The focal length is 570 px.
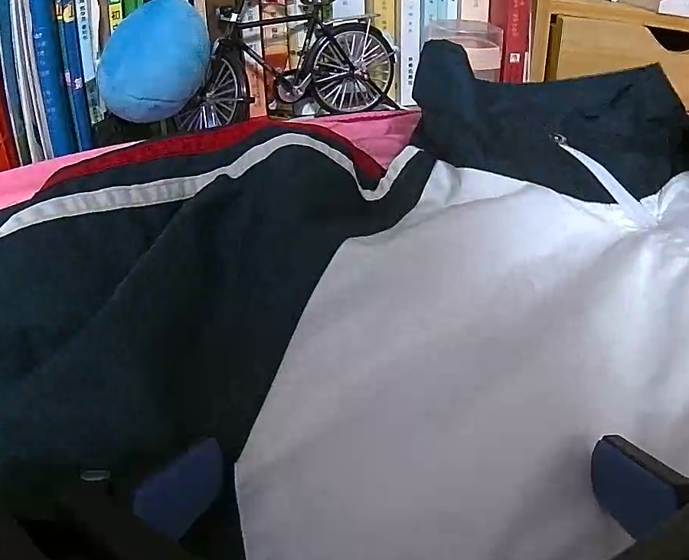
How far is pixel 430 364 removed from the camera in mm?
174

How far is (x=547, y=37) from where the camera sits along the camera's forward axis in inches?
14.24

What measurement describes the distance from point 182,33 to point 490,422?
26.5 centimetres

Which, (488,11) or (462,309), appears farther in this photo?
(488,11)

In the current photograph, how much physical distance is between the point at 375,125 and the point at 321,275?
0.18 metres

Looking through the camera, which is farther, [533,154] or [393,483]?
[533,154]

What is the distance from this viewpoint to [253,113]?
379mm

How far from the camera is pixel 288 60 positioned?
1.209 ft

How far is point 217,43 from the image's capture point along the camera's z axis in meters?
0.34

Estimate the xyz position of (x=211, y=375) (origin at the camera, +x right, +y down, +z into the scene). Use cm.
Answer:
(-3.9, 2.7, 16.2)

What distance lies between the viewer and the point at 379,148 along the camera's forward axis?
1.068 ft

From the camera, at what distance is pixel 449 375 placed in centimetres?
17.0

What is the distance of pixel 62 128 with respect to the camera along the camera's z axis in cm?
33.2

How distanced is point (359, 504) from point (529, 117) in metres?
0.24

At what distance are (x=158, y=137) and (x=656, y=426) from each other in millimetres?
308

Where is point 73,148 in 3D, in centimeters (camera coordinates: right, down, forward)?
(-18.0, -8.7, 34.3)

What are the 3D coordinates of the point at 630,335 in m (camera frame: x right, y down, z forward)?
(0.097, 0.018, 0.178)

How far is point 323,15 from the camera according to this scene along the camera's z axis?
366 mm

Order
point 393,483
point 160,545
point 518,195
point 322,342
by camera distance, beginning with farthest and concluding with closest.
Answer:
1. point 518,195
2. point 322,342
3. point 393,483
4. point 160,545

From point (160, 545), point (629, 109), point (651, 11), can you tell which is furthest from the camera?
point (651, 11)

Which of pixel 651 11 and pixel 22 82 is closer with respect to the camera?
pixel 22 82

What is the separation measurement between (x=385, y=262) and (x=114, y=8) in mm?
244

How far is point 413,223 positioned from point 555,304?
0.230 ft
